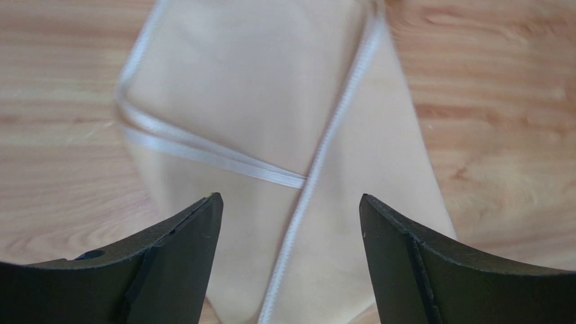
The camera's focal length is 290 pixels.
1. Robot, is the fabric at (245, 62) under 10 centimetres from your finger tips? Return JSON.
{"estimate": false}
